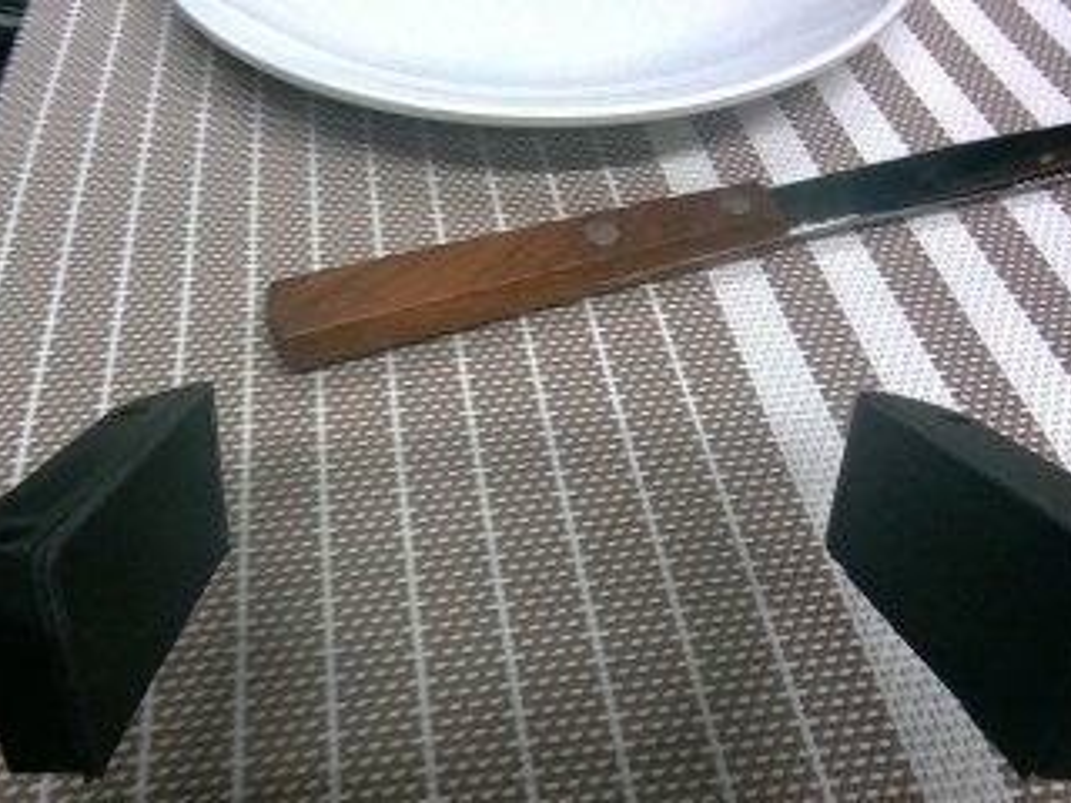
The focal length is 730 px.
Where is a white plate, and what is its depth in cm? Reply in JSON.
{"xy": [503, 61], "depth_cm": 17.6}
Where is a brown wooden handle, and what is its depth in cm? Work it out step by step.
Location: (349, 309)
Edge pixels: (271, 330), (774, 204)
Span in pixels = sqrt((774 - 271)**2 + (330 - 204)**2) = 519 px
Actual span ~ 10.0 cm
Distance = focal length * actual span / span in pixels = 730 * 10.0 / 519 = 14.1 cm
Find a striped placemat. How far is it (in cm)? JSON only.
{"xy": [533, 610], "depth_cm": 10.8}
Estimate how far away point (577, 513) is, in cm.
11.6
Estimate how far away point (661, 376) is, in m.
0.13
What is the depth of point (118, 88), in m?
0.18
